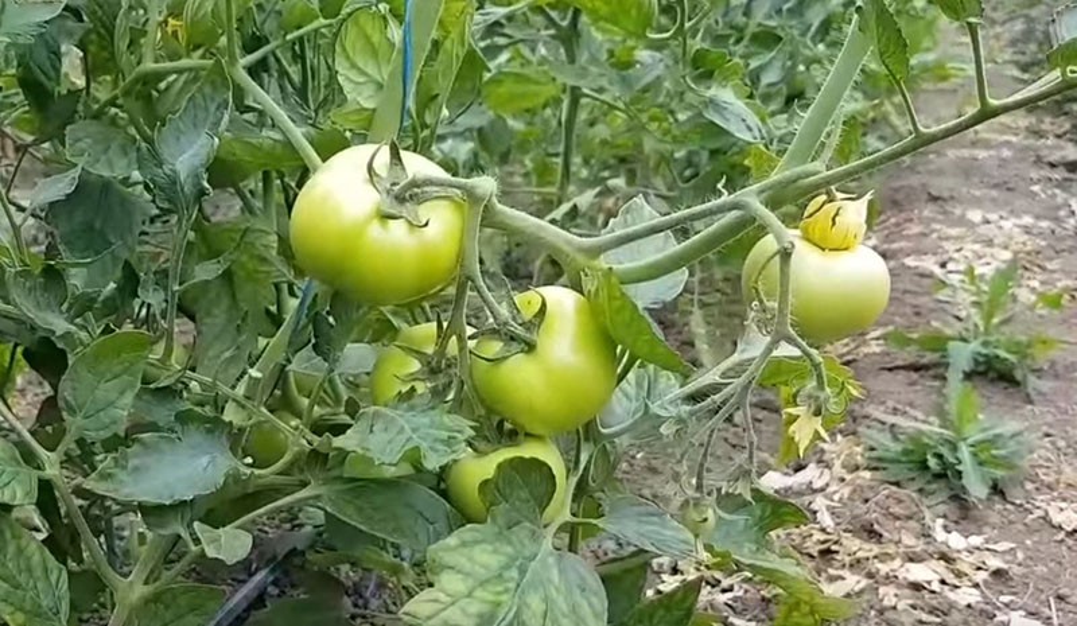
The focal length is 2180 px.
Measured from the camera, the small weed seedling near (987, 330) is 178 cm away.
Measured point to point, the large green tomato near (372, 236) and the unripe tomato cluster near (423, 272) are 3 cm apart.
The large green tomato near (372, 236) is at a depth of 88 cm.
